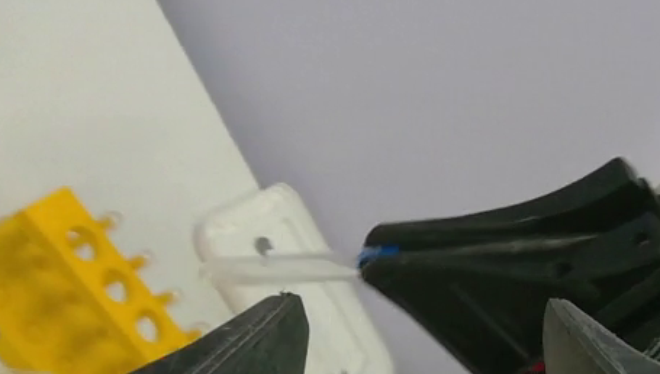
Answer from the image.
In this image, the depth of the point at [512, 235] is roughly ten inches.
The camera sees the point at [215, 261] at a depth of twenty-five inches.
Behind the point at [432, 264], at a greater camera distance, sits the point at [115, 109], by fifteen inches.
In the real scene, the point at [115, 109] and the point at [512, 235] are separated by nineteen inches, point to point.
